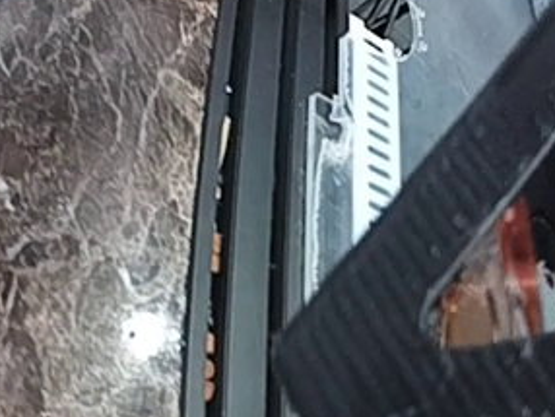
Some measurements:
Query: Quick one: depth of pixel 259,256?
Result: 0.281 m, roughly.
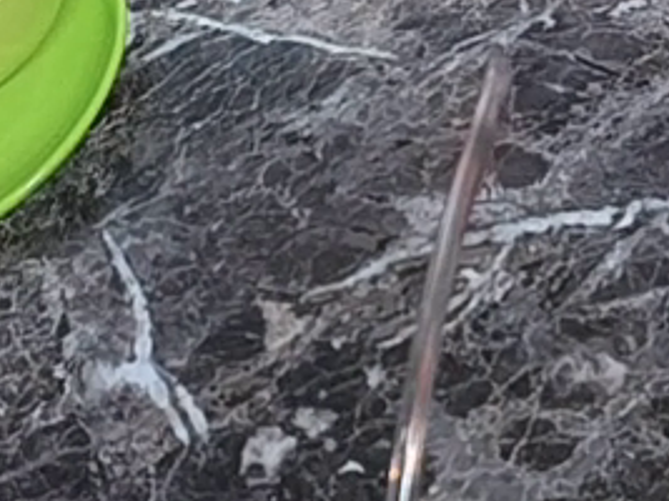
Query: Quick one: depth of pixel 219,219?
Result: 0.251 m, roughly.
